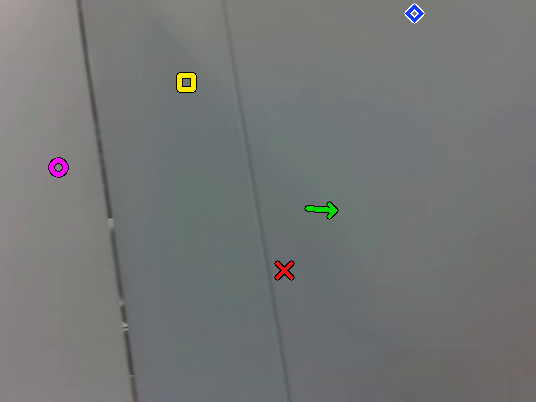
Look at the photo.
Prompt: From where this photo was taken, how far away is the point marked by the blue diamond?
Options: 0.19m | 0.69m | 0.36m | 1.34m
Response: 0.36m

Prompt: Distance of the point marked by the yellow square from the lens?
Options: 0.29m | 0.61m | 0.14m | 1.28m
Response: 0.61m

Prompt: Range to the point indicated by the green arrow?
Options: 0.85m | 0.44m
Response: 0.44m

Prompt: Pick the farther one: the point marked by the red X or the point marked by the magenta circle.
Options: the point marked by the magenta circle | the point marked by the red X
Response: the point marked by the magenta circle

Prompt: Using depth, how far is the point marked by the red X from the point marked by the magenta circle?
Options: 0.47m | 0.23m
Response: 0.47m

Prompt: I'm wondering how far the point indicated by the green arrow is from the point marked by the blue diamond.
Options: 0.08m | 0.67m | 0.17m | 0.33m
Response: 0.17m

